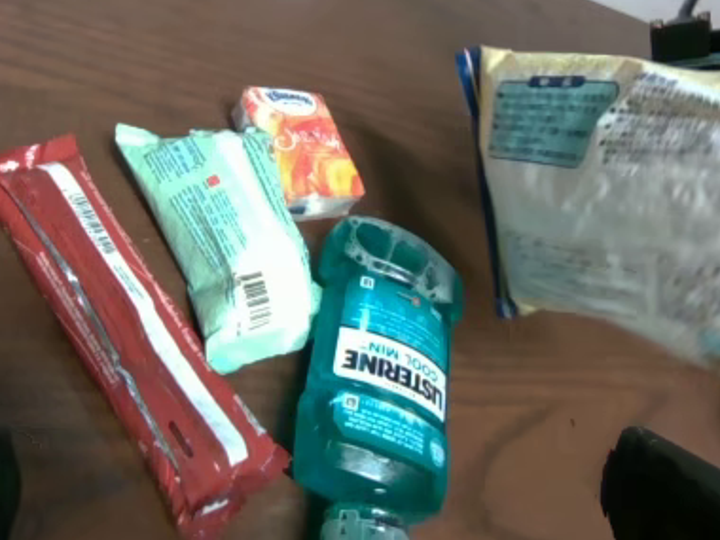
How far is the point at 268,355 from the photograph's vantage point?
0.27m

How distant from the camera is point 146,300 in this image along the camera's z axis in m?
0.25

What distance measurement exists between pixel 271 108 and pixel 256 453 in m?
0.17

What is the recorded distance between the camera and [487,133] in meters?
0.27

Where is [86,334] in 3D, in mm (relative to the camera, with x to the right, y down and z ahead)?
(-106, 25, 229)

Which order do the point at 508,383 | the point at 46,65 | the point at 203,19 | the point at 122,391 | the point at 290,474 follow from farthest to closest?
the point at 203,19, the point at 508,383, the point at 46,65, the point at 290,474, the point at 122,391

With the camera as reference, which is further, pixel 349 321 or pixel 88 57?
pixel 88 57

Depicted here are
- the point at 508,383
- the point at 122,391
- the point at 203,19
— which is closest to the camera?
the point at 122,391

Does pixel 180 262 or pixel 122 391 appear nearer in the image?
pixel 122 391

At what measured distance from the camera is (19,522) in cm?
19.4

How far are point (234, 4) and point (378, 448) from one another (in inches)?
12.59

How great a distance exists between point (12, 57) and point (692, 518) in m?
0.33

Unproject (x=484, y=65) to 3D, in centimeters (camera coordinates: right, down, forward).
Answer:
(5.4, -9.0, 27.3)

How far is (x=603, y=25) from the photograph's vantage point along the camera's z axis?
77.9 centimetres

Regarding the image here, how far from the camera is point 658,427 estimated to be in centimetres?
39.4

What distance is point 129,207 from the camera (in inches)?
10.97

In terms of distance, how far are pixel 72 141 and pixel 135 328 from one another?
96 millimetres

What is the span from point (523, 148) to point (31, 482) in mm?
222

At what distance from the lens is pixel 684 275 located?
0.22 meters

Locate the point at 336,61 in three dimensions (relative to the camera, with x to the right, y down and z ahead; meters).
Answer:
(-0.018, -0.150, 0.437)

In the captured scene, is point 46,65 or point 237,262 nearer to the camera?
point 237,262

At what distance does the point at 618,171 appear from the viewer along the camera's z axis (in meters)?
0.23

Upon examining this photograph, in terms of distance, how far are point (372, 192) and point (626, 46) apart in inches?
22.28
